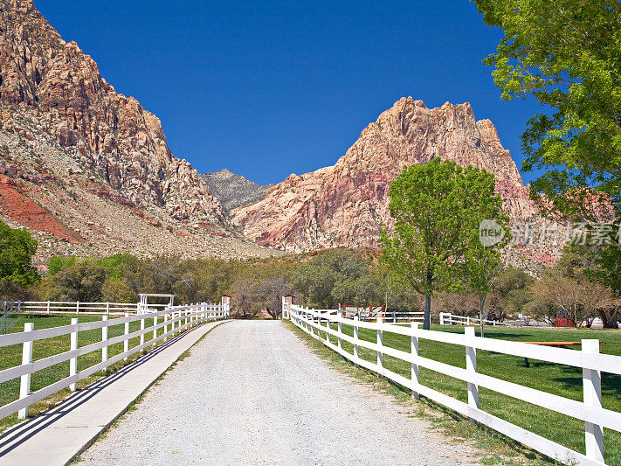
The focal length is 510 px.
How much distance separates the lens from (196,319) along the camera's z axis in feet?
100

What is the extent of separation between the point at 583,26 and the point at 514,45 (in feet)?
5.90

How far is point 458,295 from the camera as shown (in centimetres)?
5632

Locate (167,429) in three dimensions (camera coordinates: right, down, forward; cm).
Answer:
(-172, 237, 614)

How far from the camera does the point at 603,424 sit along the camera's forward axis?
12.8 feet

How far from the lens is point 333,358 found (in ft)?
45.3

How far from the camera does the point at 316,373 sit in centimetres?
1102

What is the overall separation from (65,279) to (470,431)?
64077 millimetres

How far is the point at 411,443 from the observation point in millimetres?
5431

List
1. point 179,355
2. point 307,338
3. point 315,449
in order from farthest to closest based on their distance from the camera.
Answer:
point 307,338, point 179,355, point 315,449

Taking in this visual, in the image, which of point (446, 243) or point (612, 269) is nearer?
point (612, 269)

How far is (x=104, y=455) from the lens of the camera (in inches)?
201

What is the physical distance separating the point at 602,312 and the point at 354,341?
38979 mm

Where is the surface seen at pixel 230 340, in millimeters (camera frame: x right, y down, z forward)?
(-3162, 4236, 20023)

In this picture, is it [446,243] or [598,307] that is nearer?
[446,243]

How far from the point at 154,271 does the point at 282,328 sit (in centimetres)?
3773

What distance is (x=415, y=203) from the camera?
978 inches

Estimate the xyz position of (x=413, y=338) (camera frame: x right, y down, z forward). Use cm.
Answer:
(171, 176, 837)

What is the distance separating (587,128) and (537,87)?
2.57 m

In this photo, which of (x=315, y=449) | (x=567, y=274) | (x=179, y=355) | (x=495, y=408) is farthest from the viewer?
(x=567, y=274)

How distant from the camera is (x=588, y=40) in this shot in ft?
30.9

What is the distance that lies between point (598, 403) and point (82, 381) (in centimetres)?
876

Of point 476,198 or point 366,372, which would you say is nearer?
point 366,372
